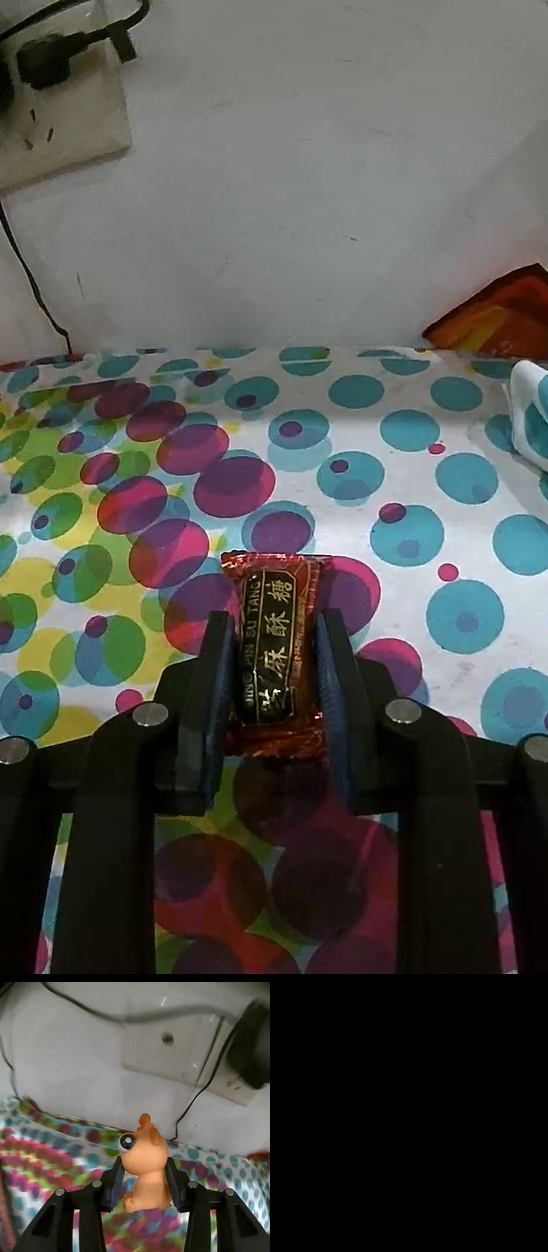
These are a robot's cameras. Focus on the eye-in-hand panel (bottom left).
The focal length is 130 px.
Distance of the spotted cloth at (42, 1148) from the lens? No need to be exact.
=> 19 centimeters
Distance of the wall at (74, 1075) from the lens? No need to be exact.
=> 16 centimeters
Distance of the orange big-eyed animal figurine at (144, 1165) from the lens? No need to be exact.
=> 9 centimeters
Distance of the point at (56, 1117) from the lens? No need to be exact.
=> 24 centimeters
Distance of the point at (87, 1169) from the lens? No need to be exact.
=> 18 centimeters
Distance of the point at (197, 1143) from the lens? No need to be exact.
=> 21 centimeters
